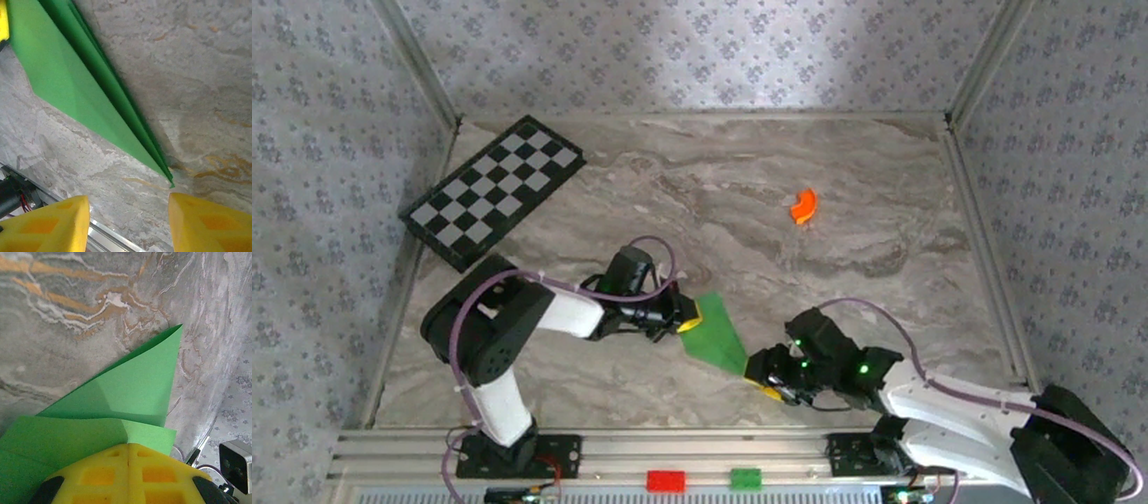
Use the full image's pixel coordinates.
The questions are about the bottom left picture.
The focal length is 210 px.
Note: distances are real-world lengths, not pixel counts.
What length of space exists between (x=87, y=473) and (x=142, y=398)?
3.8cm

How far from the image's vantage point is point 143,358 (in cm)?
8.3

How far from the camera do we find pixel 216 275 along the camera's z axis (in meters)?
0.125

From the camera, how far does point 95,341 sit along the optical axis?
58mm

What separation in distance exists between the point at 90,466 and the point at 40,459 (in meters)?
0.017

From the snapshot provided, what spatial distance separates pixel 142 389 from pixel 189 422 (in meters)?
0.178

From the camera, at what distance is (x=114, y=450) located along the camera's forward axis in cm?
8.2

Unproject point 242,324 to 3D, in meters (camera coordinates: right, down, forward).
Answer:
(0.180, -0.082, 0.317)

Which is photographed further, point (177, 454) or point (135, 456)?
point (177, 454)

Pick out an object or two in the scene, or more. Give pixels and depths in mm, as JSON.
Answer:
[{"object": "wedge", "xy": [137, 388], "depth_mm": 86}]

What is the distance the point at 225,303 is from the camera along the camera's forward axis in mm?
168

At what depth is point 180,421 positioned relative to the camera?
0.200m

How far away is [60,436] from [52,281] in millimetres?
44

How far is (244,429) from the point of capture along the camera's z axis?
0.636 meters

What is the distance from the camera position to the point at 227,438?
666mm

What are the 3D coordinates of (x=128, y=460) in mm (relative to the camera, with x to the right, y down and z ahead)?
(1, 29, 73)

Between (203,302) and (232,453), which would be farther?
(232,453)
